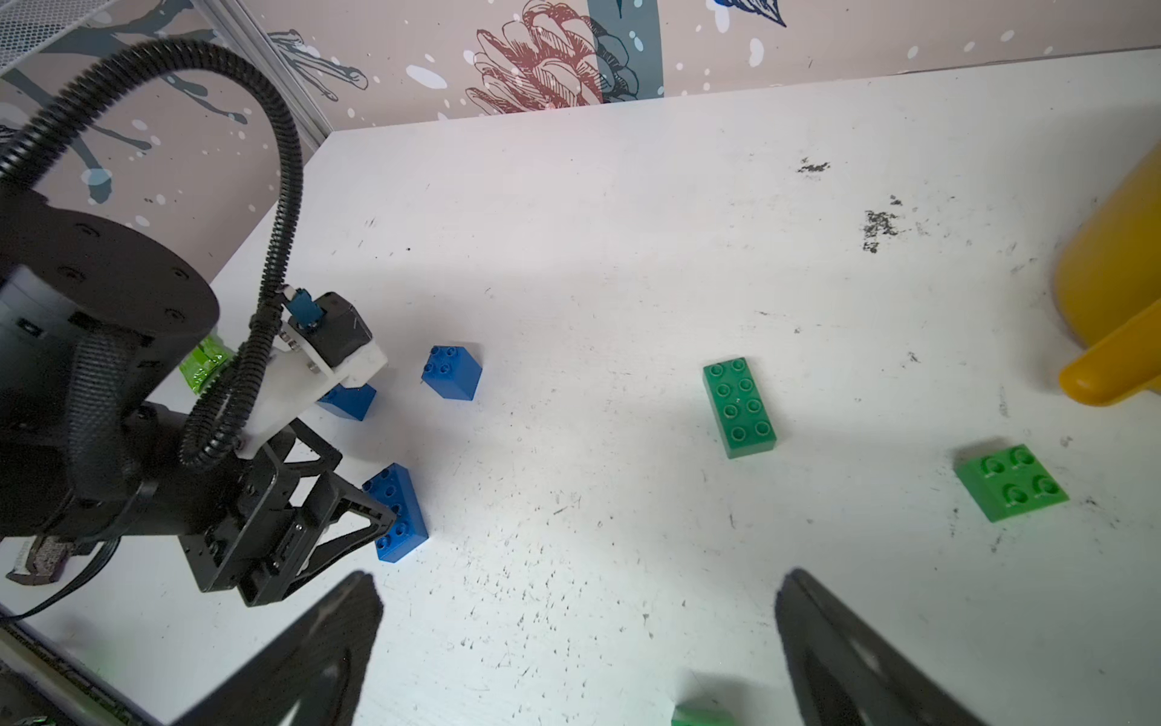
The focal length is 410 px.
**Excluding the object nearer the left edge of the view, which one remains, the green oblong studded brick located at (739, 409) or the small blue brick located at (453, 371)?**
the green oblong studded brick

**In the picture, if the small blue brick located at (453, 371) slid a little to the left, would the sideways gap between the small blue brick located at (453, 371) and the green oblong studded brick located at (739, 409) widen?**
yes

